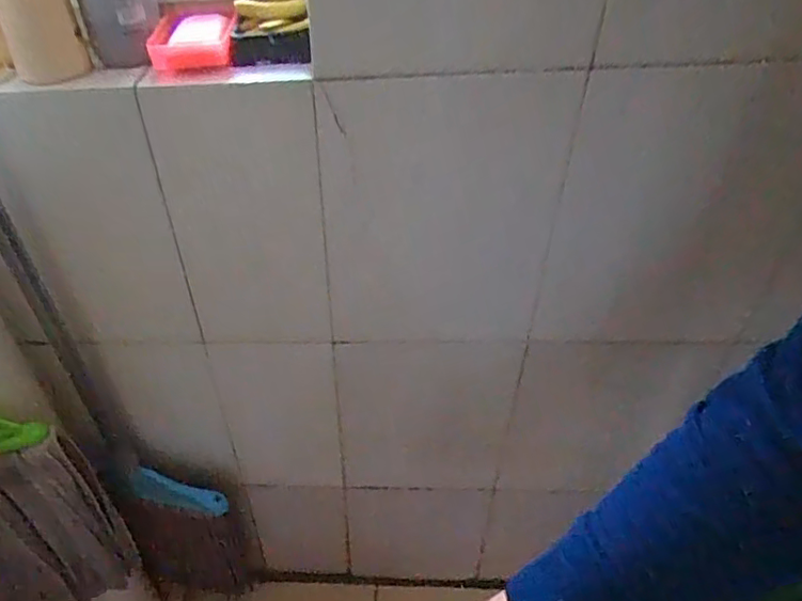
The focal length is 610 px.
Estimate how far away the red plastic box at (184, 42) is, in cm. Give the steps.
Edge pixels: (146, 42), (231, 42)
Actual size ≈ 8.1 cm
Size in the image = 231 - 146 = 85 px
Depth = focal length · actual size / size in the image = 610 · 8.1 / 85 = 58.1 cm
